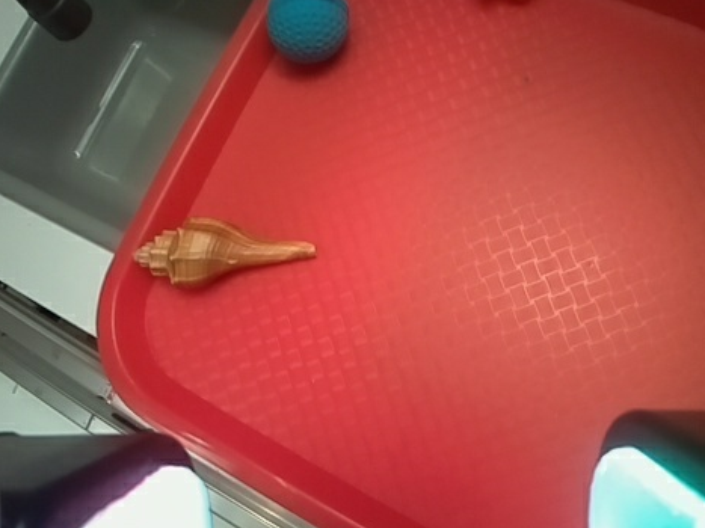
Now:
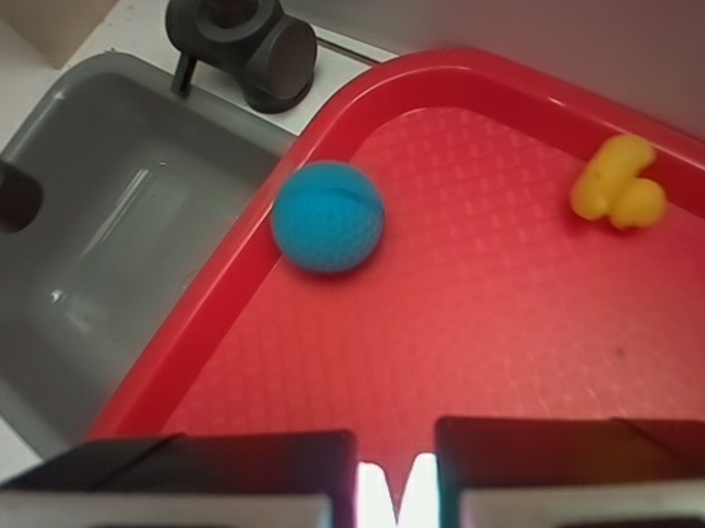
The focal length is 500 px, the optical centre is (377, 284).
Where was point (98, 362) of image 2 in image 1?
[125, 195]
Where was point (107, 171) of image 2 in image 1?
[108, 43]
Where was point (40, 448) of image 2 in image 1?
[96, 239]
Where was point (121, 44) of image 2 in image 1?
out of view
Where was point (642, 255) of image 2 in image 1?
[536, 15]
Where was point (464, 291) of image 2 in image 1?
[412, 58]
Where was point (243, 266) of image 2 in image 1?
[244, 63]
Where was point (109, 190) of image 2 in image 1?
[111, 60]
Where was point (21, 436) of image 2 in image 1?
[79, 235]
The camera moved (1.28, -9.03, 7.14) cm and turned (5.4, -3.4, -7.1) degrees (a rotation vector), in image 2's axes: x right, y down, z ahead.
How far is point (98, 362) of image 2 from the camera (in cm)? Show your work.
In image 1: (125, 195)
Lens distortion: small
Without the rotation = (125, 195) rotated by (-5.4, 3.4, 7.1) degrees = (174, 217)
Parallax in y = 217 - 362 = -145 px
Pixels from centre = 217 - 284 = -67 px
Depth = (focal length * move down - pixels from centre * move ahead) / parallax = (500 * (-9.03) - (-67) * 7.14) / (-145) = (-4515 - (-478.38)) / (-145) = -4036.62 / (-145) = 27.8 cm
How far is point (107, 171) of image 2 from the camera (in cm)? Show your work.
In image 1: (108, 43)
Lens distortion: too large to triangulate
Depth by eye ~ 29.2 cm
